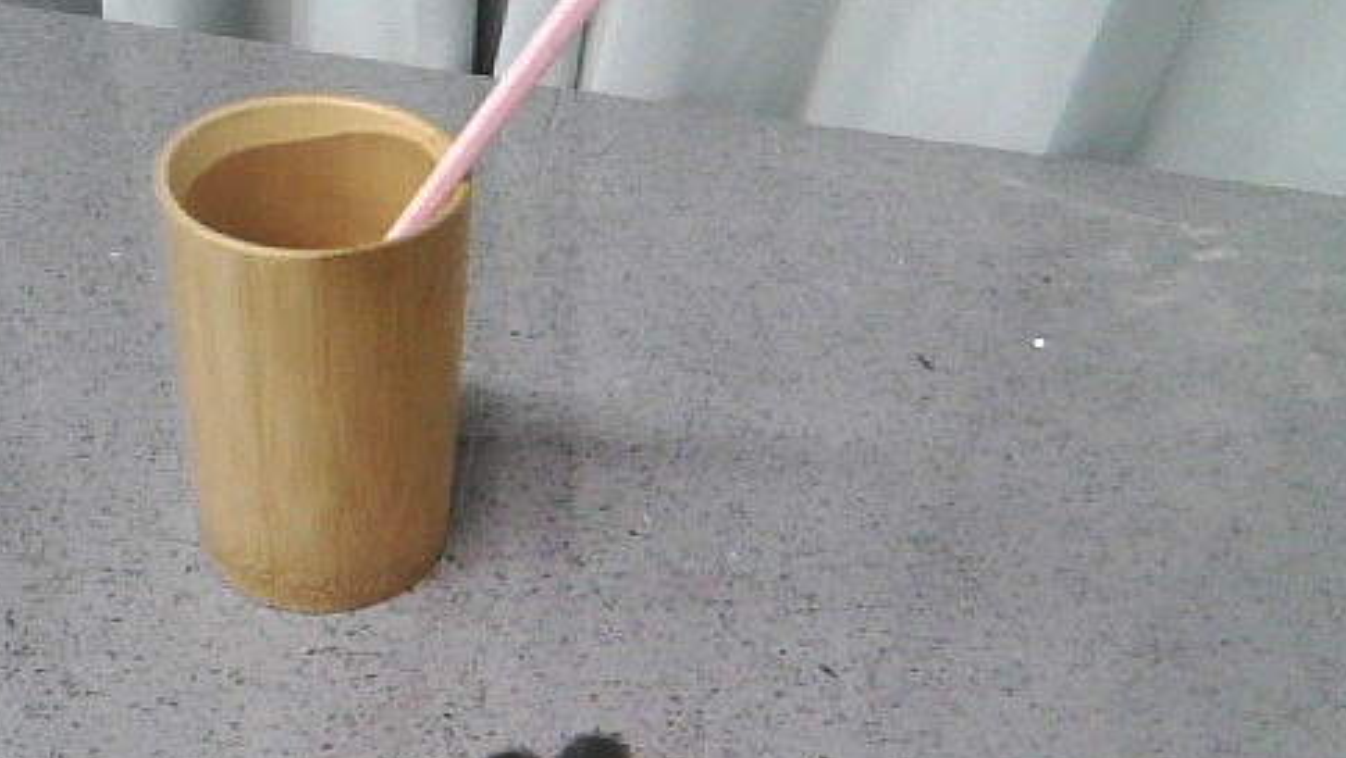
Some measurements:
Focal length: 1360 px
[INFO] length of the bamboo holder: 5.8 in
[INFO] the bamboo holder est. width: 2.9 in
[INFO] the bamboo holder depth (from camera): 13.4 in
